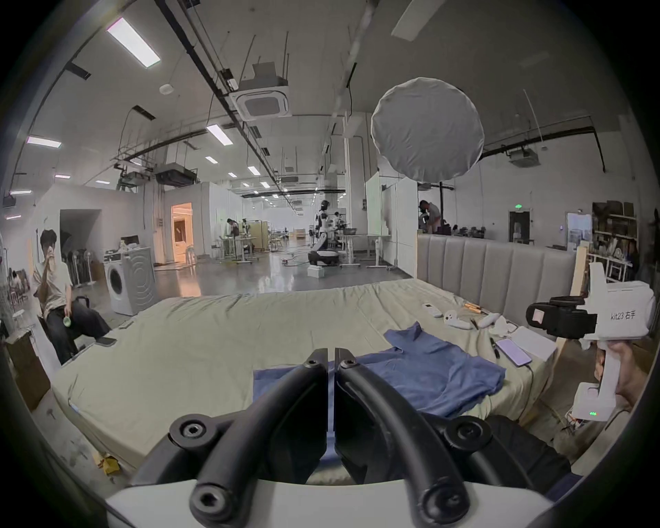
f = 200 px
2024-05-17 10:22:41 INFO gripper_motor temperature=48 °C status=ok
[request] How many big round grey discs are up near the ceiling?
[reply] One
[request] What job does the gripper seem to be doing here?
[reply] It seems to be handling or folding a piece of clothing laid out on the bed.
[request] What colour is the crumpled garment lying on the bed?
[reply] Blue
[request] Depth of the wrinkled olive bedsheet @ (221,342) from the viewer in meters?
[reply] 0.66 m.
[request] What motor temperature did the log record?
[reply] The log recorded a gripper motor temperature of 48 °C.
